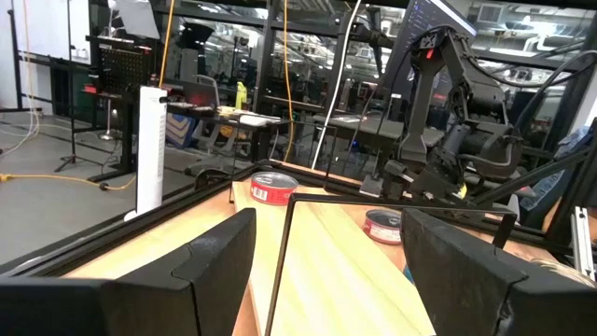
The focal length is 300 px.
(1) Depth of the spot at (x=245, y=272) from the viewer?
A: 9 cm
B: 5 cm
Solution: A
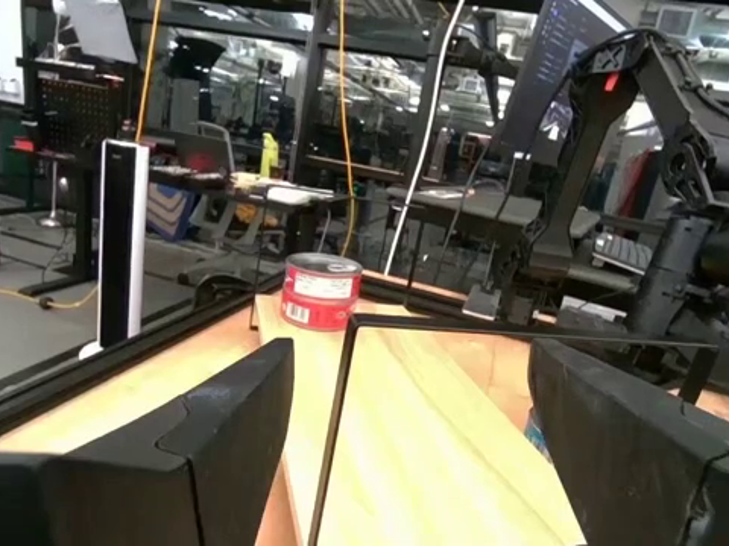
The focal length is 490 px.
(2) Depth of the spot at (x=243, y=249) from the viewer?
A: 319 cm
B: 509 cm
C: 813 cm
D: 200 cm
Solution: A
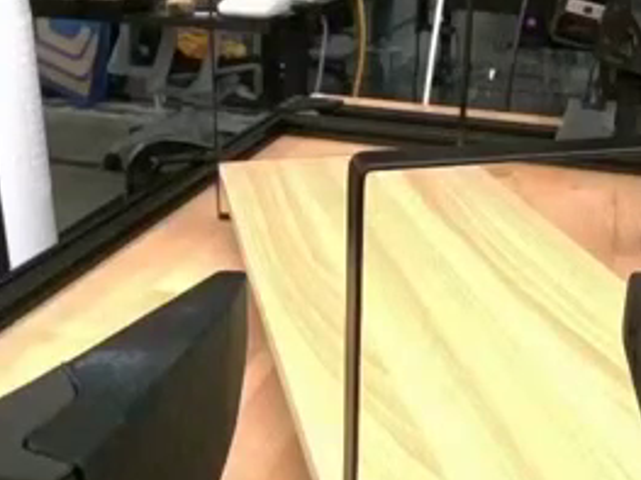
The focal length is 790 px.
(3) Depth of the spot at (x=622, y=193) from the viewer?
A: 67 cm
B: 31 cm
Solution: A
